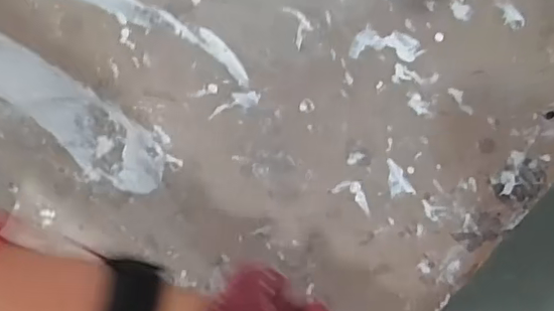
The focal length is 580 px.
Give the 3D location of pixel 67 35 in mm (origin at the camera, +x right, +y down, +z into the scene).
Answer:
(-126, -73, 368)

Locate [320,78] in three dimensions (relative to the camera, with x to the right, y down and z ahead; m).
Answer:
(0.029, -0.050, 0.375)

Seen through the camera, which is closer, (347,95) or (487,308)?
(347,95)

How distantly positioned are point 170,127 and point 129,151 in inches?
1.12

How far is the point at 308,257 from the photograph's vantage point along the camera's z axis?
1.191 ft

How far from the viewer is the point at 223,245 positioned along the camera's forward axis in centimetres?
36.1

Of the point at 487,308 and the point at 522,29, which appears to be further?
the point at 487,308

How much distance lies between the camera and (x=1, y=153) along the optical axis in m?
0.359

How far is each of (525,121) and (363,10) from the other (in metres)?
0.132

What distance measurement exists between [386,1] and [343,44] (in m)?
0.042

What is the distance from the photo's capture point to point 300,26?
1.235 feet

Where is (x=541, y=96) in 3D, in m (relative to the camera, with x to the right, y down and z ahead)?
(0.181, -0.041, 0.386)

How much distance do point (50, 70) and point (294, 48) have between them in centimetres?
14.9

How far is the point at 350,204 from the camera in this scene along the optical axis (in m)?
0.368

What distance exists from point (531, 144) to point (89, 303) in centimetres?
30.0

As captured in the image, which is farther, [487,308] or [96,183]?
[487,308]

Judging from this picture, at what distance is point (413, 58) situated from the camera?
379 mm

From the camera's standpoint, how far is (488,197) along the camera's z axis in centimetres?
37.2

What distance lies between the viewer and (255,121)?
369 mm

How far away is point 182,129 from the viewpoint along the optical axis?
36.7 cm

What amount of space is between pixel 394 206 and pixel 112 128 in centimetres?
18.1
